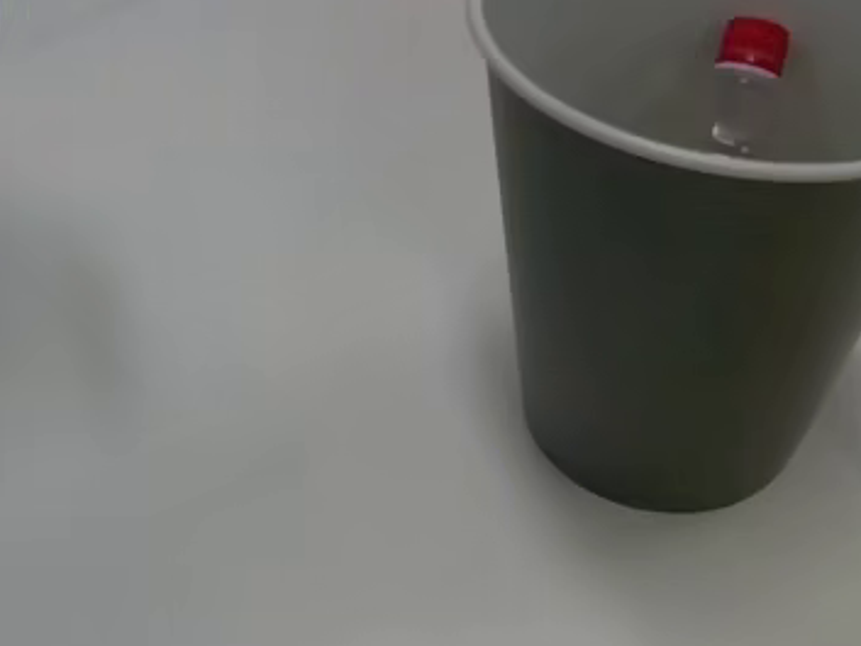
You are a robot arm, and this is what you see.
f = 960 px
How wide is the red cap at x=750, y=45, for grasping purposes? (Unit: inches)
1.2

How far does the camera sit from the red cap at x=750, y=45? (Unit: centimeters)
44.2

